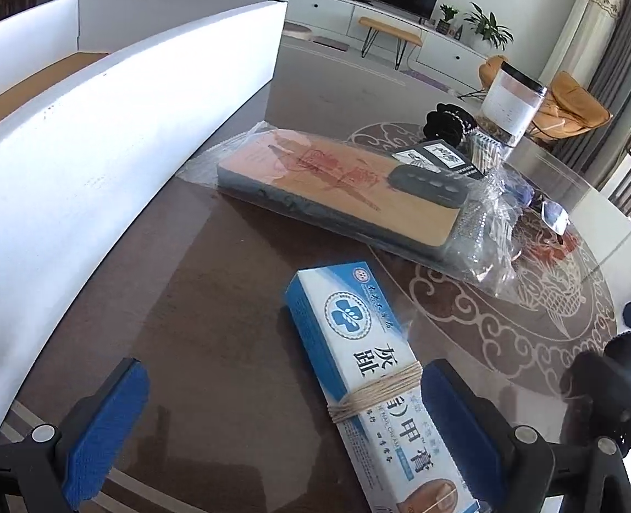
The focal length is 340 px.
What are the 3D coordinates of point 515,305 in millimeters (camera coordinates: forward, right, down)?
(231, 159, 37)

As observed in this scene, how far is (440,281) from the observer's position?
22.4cm

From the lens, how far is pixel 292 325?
0.17 m

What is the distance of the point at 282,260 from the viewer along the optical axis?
0.20 meters

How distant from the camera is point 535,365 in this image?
200mm

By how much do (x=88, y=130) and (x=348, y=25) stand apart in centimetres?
290.1

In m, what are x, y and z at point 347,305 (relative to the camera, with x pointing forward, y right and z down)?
(0.157, 0.015, 0.023)

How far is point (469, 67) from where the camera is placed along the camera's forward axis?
89.74 inches

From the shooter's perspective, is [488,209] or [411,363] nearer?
[411,363]

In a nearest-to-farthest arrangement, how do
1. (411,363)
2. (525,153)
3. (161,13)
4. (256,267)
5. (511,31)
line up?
(411,363) < (256,267) < (161,13) < (525,153) < (511,31)

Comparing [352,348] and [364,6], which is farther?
[364,6]

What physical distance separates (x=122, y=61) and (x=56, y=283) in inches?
4.29

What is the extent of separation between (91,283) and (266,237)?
0.11m

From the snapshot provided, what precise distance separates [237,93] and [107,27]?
26.3 cm

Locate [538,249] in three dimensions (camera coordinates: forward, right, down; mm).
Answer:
(294, 231, -8)

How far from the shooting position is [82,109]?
10.6 cm

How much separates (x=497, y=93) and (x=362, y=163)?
378 mm

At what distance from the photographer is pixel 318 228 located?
224mm

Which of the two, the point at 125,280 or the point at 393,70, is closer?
the point at 125,280

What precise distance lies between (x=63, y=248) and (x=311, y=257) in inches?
5.50

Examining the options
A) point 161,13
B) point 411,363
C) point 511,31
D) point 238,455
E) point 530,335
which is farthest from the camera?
point 511,31

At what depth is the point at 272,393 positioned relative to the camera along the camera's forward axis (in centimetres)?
14.8

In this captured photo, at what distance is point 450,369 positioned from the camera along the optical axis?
0.10 metres
